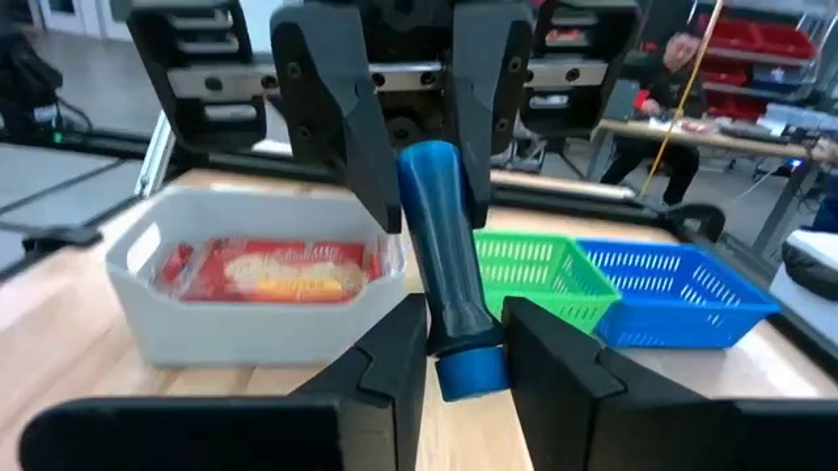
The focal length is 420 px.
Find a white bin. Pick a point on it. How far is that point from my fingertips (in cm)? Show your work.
Where the fingertips would meet: pixel (462, 310), depth ≈ 10.9 cm
White bin: pixel (225, 334), depth ≈ 28.3 cm
Forward = object depth − fingertip depth = 28.3 − 10.9 = 17.4 cm
Right of the fingertips ≈ -14.2 cm
Down from the fingertips ≈ 4.6 cm
Straight-line distance = √(forward² + right² + down²) = √(17.4² + (-14.2)² + 4.6²) = 22.9 cm
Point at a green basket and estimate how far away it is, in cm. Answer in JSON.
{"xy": [537, 267], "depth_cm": 43.7}
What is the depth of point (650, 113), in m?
2.258
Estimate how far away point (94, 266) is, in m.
0.385
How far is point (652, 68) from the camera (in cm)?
218.2
